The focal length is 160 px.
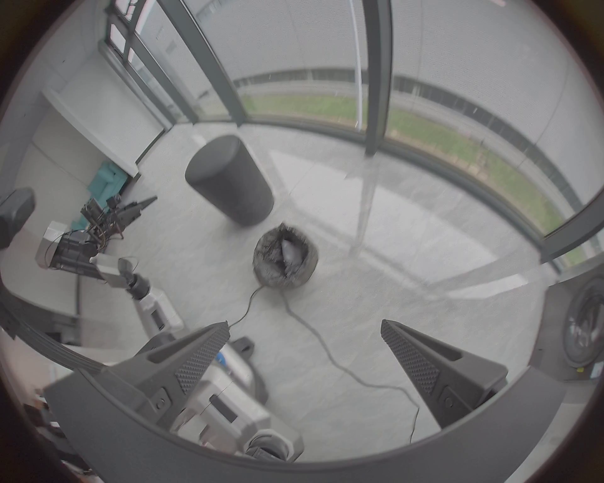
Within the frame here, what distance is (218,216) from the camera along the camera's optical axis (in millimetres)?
1093

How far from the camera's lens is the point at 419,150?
0.799 metres

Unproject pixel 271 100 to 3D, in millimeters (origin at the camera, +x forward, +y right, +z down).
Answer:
(1117, -265, -1238)

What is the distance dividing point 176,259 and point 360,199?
136.2 centimetres

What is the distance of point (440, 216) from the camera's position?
70.4 cm

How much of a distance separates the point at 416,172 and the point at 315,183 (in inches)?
25.49

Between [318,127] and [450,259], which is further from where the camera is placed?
[318,127]

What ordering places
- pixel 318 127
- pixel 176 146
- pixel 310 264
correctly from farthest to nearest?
pixel 176 146 → pixel 318 127 → pixel 310 264

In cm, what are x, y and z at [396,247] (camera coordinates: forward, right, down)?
(72.1, 46.6, 2.9)

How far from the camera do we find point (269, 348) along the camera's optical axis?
0.702 metres

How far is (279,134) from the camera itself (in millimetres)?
1272

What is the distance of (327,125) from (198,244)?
1315mm

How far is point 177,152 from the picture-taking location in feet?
5.981

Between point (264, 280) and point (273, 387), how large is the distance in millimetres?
570

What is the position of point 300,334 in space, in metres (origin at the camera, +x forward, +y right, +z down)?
(0.696, -0.006, 0.435)

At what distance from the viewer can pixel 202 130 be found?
6.118 feet

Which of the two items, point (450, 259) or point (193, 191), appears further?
point (193, 191)

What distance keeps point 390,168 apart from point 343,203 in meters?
0.406

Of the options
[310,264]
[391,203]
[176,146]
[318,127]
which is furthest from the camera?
[176,146]

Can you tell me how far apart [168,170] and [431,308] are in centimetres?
289.5

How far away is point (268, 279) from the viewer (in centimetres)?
57.2

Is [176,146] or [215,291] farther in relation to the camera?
[176,146]

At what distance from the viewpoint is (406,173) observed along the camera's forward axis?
33.08 inches
